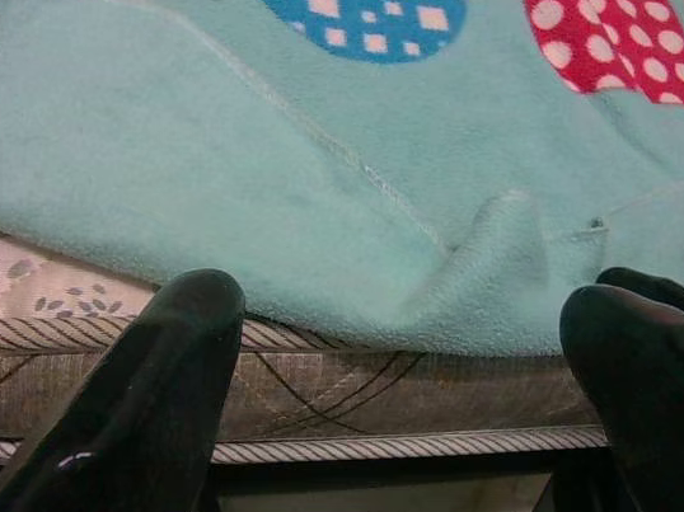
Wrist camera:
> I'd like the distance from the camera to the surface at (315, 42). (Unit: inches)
10.2
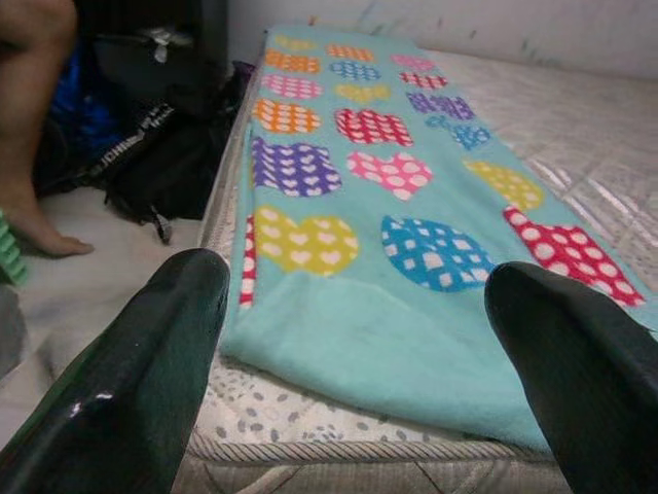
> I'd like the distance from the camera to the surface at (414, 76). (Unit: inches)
42.1
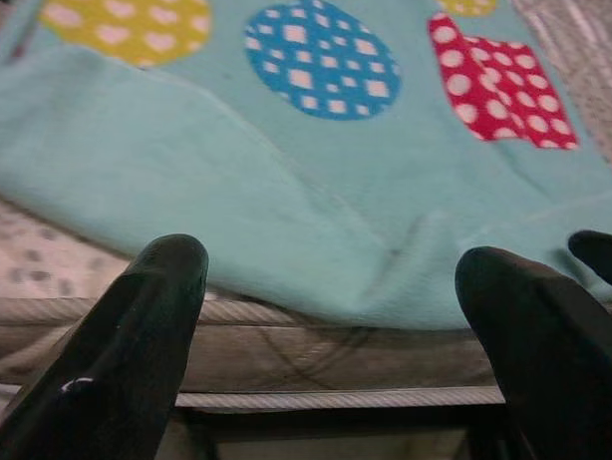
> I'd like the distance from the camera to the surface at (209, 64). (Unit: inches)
11.3
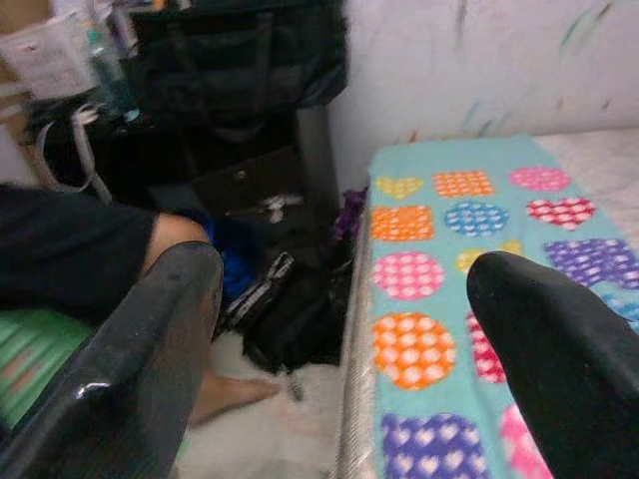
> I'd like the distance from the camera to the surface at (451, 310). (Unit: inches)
25.5
